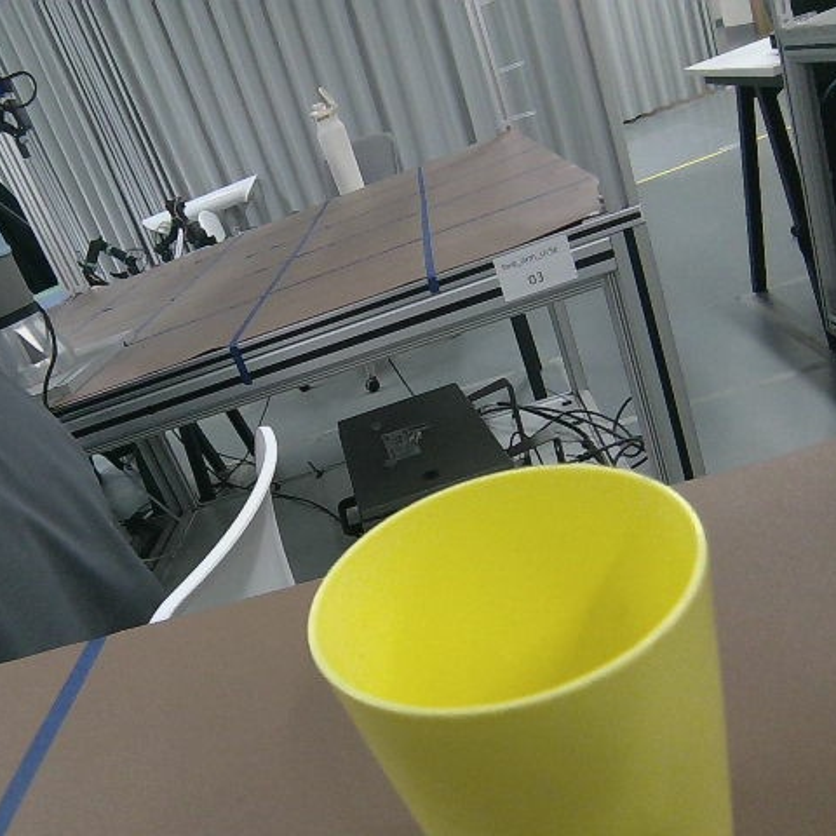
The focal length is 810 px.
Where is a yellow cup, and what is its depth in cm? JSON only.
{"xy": [535, 645], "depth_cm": 19.6}
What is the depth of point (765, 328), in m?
2.390
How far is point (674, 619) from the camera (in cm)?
13.6
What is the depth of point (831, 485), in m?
0.280
